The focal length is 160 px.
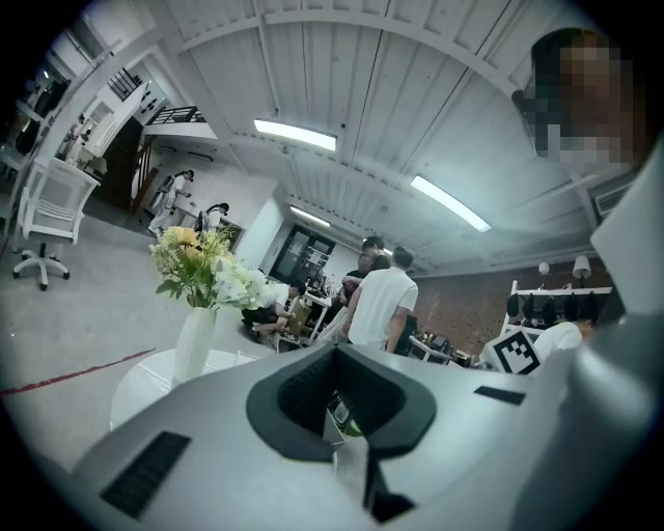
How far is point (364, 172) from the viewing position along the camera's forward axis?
7.148 ft

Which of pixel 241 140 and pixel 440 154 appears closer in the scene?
pixel 440 154

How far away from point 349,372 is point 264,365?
0.171 ft

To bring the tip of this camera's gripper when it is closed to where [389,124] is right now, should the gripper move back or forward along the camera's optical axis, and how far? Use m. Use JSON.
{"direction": "forward", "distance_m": 1.168}

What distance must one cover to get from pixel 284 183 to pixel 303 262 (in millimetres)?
2123

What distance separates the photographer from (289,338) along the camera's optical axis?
5.909 ft

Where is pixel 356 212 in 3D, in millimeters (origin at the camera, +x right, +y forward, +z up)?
(559, 3405, 1218)

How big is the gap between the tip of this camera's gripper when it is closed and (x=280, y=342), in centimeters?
186.1

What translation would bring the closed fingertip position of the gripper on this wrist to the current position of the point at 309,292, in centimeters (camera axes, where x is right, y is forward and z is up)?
(-35.9, 234.1, -38.4)

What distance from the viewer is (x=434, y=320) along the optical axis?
302.9cm

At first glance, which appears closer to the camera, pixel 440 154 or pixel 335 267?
pixel 440 154

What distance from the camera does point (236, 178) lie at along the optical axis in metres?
3.104

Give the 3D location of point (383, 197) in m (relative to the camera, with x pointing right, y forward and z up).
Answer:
(0.902, 2.528, 1.194)

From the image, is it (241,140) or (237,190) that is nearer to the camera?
(241,140)

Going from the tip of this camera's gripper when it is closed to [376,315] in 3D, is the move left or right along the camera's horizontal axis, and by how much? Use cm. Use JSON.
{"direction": "right", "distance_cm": 27.6}

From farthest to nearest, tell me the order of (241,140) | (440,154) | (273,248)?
(273,248)
(241,140)
(440,154)

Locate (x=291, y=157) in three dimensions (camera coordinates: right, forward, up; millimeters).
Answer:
(-665, 2208, 1779)

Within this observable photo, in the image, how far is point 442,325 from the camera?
275.4 centimetres

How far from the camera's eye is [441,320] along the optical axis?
2.832 metres

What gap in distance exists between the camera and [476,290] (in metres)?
2.324

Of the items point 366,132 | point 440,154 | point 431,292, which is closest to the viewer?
point 440,154

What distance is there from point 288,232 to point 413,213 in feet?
10.726

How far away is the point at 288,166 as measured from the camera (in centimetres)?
273.9

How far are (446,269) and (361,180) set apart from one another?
9.501ft

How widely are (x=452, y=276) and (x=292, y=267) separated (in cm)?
409.3

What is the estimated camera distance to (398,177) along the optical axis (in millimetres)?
1953

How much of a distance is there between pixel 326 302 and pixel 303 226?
2.660m
